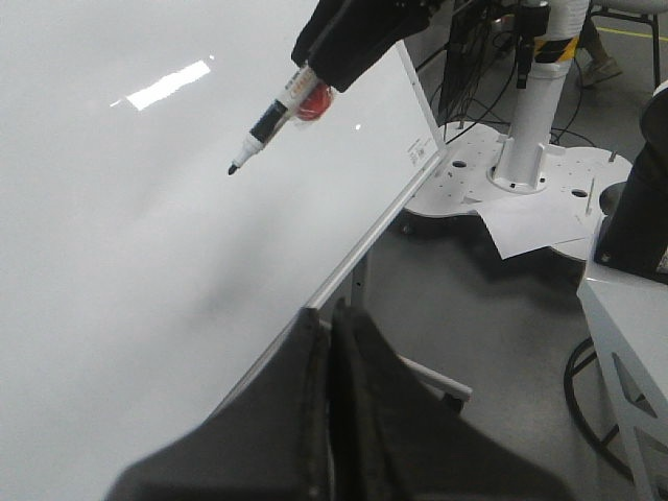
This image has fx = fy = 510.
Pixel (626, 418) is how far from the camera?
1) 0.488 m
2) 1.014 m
1
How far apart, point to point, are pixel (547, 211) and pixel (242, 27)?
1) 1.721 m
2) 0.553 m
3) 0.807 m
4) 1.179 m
1
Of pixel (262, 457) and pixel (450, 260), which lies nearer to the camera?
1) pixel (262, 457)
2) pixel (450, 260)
1
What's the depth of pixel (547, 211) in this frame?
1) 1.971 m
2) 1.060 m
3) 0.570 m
1
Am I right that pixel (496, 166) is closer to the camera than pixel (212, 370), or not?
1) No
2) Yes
1
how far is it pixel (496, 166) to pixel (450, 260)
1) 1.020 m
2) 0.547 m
2
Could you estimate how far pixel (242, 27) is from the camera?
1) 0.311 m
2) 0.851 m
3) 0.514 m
3
